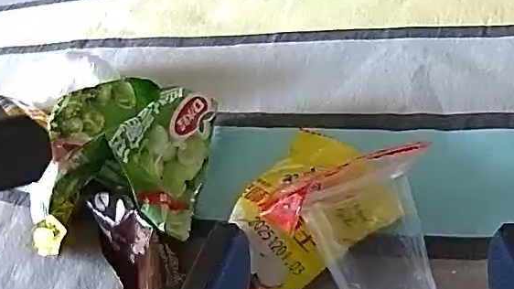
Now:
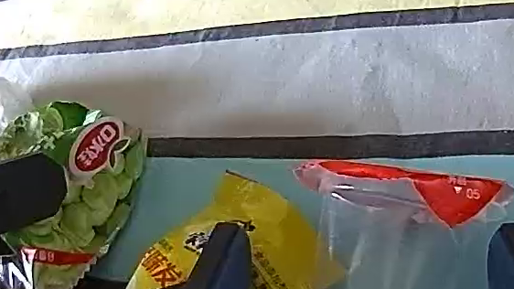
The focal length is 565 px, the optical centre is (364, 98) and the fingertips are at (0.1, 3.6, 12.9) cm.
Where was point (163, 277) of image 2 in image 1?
[269, 207]
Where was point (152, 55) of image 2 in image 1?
[229, 50]
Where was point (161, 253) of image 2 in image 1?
[262, 189]
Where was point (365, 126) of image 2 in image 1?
[415, 107]
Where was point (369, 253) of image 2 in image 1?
[419, 197]
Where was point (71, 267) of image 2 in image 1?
[180, 212]
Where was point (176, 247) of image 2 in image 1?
[276, 184]
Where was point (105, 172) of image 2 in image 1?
[196, 136]
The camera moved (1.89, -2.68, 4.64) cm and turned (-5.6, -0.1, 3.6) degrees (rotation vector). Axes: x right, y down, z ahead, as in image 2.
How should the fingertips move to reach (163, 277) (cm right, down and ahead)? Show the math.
In image 1: (269, 207)
Lens distortion: too large to triangulate
Estimated depth ~ 12.5 cm
Right of the camera ~ -4.8 cm
Down from the camera ~ 4.3 cm
Offset = (right, down, depth) - fingertips = (-4.8, 4.3, 12.5) - (0.1, 3.6, 12.9) = (-4.9, 0.7, -0.4) cm
Would closing now pinch that exact spot? maybe
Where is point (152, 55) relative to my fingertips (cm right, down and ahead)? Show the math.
In image 1: (229, 50)
Lens distortion: too large to triangulate
Estimated depth ~ 21.3 cm
Right of the camera ~ -8.4 cm
Down from the camera ~ -1.7 cm
Offset = (right, down, depth) - fingertips = (-8.4, -1.7, 21.3) - (0.1, 3.6, 12.9) = (-8.5, -5.3, 8.4) cm
Would closing now pinch that exact spot? no
